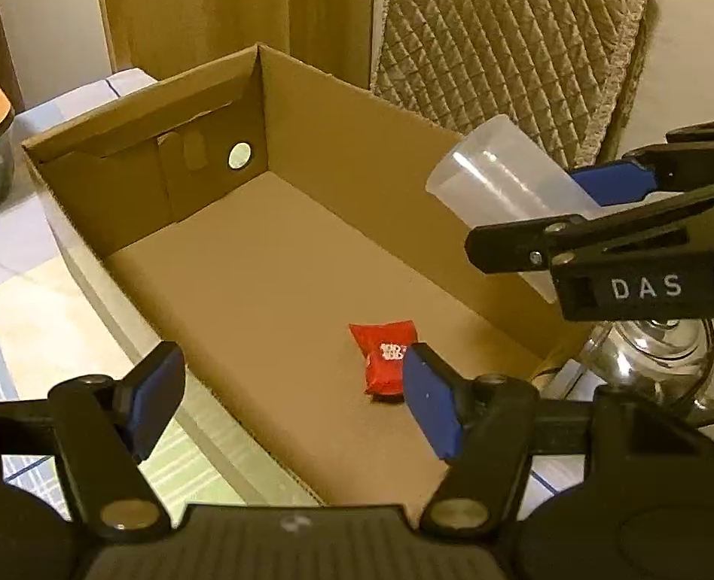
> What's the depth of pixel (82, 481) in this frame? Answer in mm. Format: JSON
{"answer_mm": 66}
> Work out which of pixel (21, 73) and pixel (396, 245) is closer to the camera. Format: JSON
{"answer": "pixel (396, 245)"}
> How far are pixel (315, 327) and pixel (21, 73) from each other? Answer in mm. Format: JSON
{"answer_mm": 1041}
